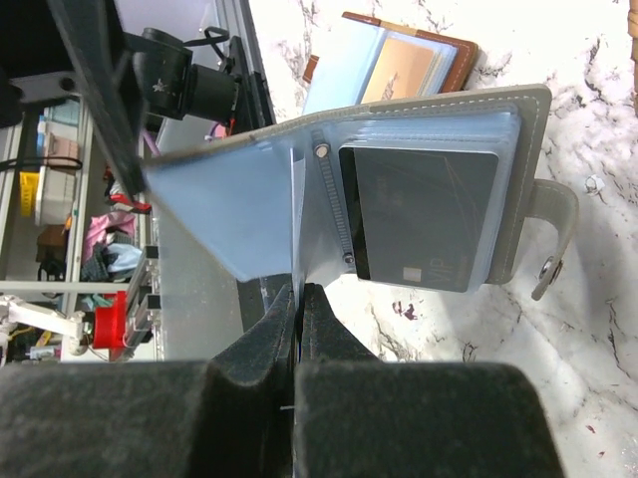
What's the depth to point (261, 283)? [cm] A rough figure will do. 42cm
depth from camera for the upright blue-grey folder at pixel (507, 199)
[cm] A rough figure will do. 14cm
Am I right that point (207, 324) is closer to the camera than point (139, 344), or not? Reply YES or NO. YES
60cm — is point (337, 292) closer than that to the camera? Reply YES or NO. YES
Checking: how far is point (285, 324) from my camera right now? [cm] A rough figure will do. 10cm
how far away is point (80, 133) from the camera in this shot
[cm] A rough figure will do. 234cm
